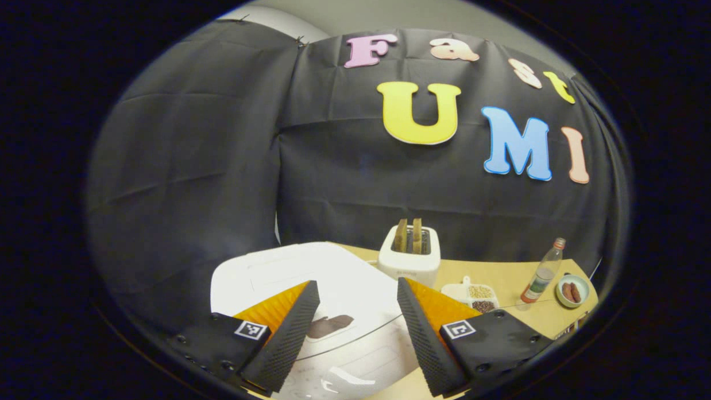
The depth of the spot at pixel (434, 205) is 26.2 inches.
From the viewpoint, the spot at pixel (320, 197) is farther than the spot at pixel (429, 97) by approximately 9.6 inches.
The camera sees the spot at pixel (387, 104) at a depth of 25.7 inches.
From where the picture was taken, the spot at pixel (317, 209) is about 33.7 inches away.
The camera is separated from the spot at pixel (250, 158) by 27.6 inches.
